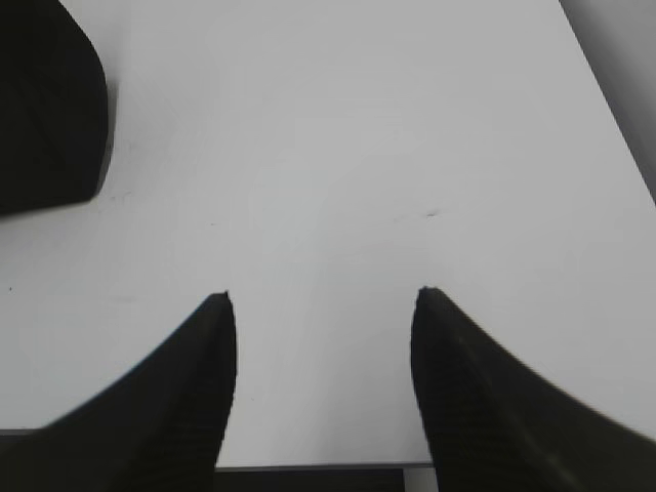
The distance separating the black bag at (53,87) from the fingertips is 34.7 centimeters.
